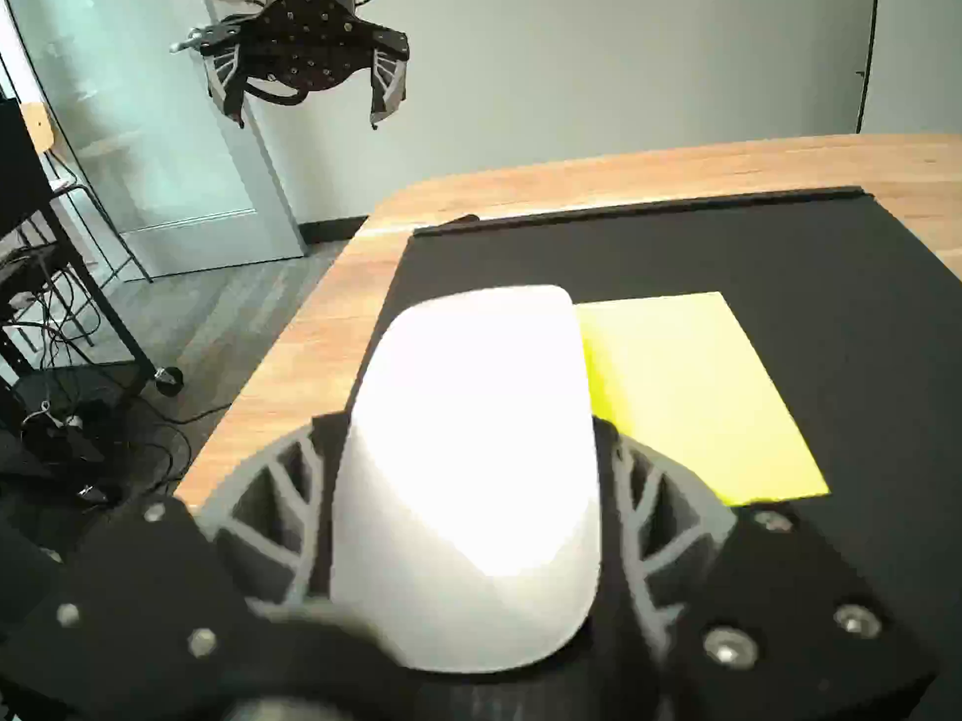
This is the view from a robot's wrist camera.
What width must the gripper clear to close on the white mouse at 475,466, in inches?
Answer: About 2.0 inches.
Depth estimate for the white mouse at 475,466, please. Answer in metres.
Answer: It's roughly 0.093 metres from the lens.
